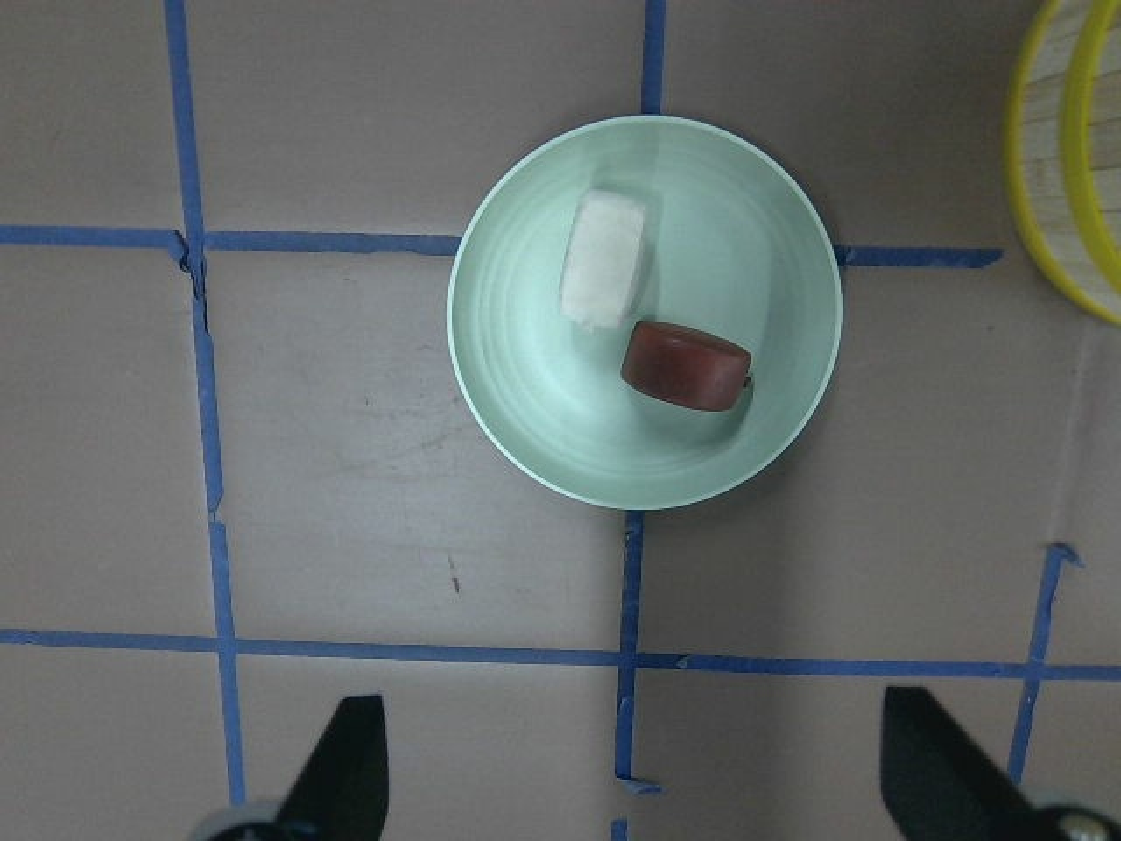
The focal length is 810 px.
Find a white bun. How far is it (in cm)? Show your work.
Location: (610, 258)
Edges: (591, 329), (617, 193)
Size in pixels = sqrt((617 - 591)^2 + (329 - 193)^2) = 138 px
Real size ≈ 6.6 cm
Distance from the camera = focal length * real size / size in pixels = 810 * 6.6 / 138 = 38.7 cm
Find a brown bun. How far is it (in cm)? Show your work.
Location: (685, 365)
Edges: (628, 350), (747, 386)
Size in pixels = sqrt((747 - 628)^2 + (386 - 350)^2) = 124 px
Real size ≈ 6.3 cm
Distance from the camera = focal length * real size / size in pixels = 810 * 6.3 / 124 = 41.2 cm
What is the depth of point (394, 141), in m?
0.419
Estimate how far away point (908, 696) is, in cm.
14.0
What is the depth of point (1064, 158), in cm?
34.0
